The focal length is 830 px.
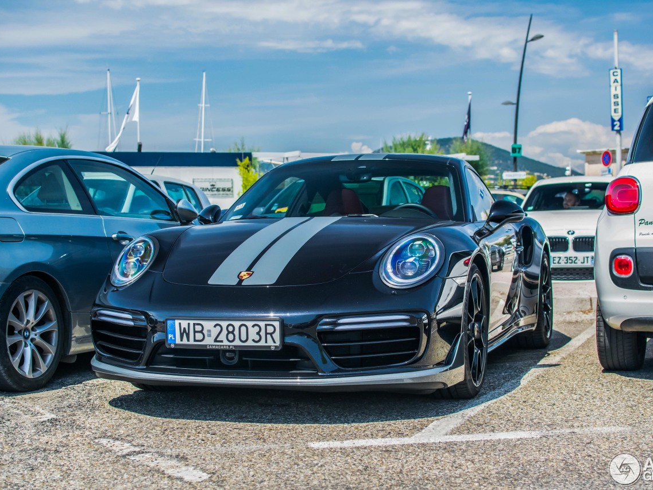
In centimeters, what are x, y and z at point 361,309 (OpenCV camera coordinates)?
(15, 28, 359)

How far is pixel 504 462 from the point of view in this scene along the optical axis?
3.12 meters

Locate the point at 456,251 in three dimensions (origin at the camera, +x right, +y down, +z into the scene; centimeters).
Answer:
(62, 3, 398)

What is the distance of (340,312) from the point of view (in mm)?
3582

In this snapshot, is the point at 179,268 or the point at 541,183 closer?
the point at 179,268

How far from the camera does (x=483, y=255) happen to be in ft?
14.4

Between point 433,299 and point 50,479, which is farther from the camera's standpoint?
point 433,299

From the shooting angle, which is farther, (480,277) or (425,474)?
(480,277)

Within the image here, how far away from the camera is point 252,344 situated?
3.56 metres

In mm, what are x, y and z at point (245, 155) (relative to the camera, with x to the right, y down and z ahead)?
(-5532, -6080, 56776)

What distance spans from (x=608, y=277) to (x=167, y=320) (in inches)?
93.1

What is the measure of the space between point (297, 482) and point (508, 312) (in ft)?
8.55

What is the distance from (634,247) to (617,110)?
22121 mm

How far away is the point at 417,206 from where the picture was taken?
16.1 ft

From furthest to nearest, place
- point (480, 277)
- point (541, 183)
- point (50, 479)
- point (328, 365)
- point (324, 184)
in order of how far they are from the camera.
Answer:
1. point (541, 183)
2. point (324, 184)
3. point (480, 277)
4. point (328, 365)
5. point (50, 479)

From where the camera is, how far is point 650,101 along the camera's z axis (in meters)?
4.72

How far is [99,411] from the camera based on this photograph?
4.04m

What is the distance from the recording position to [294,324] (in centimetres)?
356

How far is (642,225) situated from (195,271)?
234 centimetres

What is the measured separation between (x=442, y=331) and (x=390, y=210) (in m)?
1.41

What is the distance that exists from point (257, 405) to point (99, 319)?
868mm

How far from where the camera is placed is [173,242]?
429 cm

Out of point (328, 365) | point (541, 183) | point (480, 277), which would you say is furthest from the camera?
point (541, 183)
